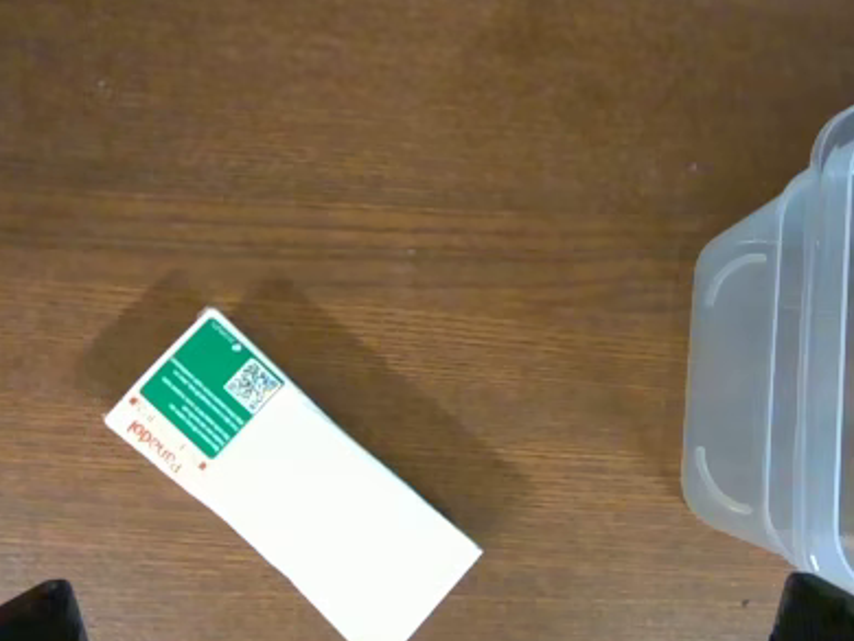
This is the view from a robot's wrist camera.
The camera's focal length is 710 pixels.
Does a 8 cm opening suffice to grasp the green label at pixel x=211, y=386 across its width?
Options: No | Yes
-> Yes
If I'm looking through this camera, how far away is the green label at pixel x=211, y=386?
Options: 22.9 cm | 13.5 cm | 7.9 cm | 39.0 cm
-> 22.9 cm
